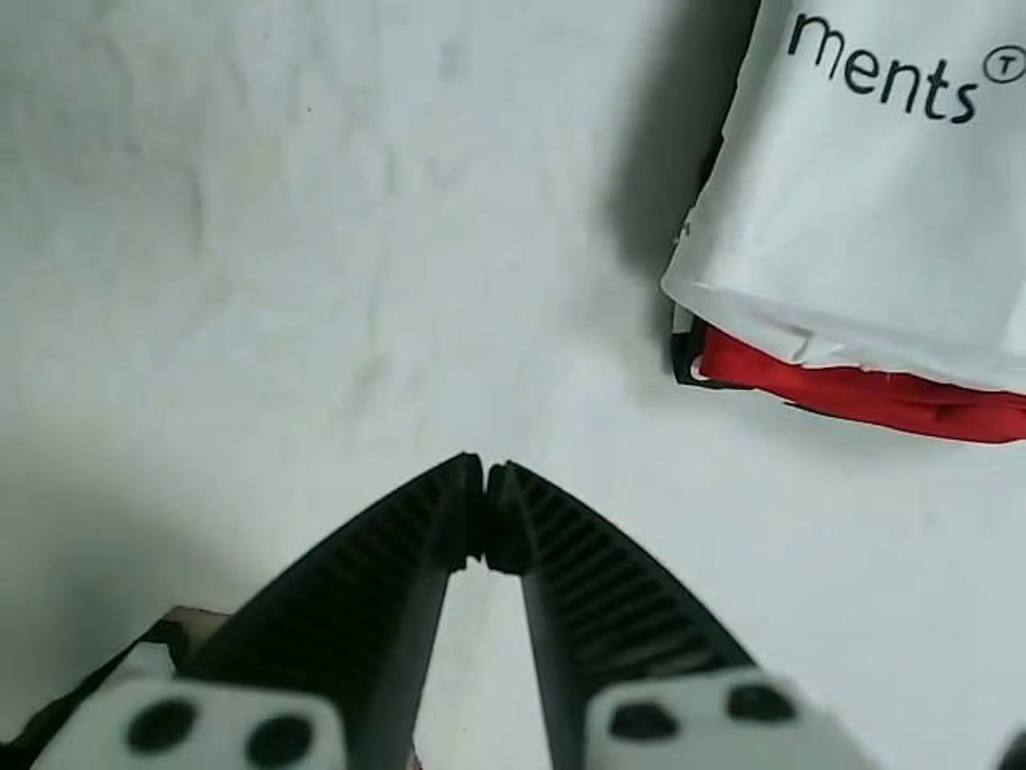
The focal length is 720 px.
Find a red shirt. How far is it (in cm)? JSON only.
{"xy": [850, 377], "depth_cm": 24.4}
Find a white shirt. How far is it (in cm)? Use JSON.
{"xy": [882, 178], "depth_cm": 21.8}
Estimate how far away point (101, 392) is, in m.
0.23
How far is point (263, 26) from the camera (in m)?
0.23
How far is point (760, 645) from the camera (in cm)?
28.7
